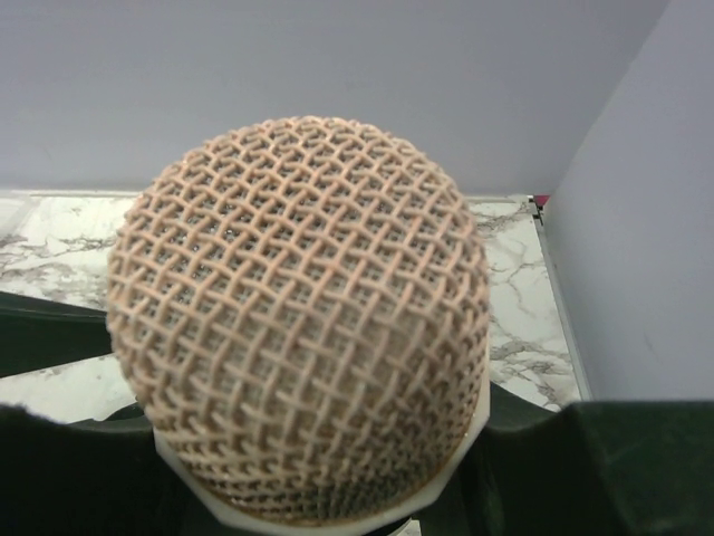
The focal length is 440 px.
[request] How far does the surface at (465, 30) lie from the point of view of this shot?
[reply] 0.420 metres
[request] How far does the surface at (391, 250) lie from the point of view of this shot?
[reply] 0.065 metres
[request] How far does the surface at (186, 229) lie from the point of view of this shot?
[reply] 0.065 metres
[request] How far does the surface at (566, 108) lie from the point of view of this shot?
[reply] 0.500 metres
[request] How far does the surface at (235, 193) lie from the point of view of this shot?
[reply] 0.068 metres
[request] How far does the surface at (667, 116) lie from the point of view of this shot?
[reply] 0.403 metres
